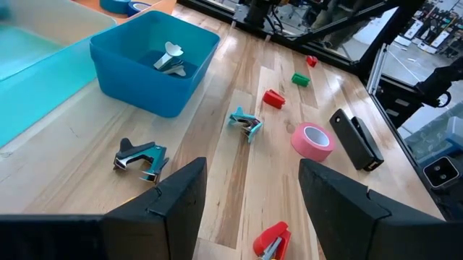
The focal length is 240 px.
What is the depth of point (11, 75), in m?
0.189
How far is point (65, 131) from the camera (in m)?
0.247
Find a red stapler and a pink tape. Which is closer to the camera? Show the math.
Red stapler: pixel (273, 100), depth: about 42.0 cm
Pink tape: pixel (312, 141), depth: about 35.9 cm
Compare the depths: 35.9 < 42.0
Closer: pink tape
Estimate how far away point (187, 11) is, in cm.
64.7
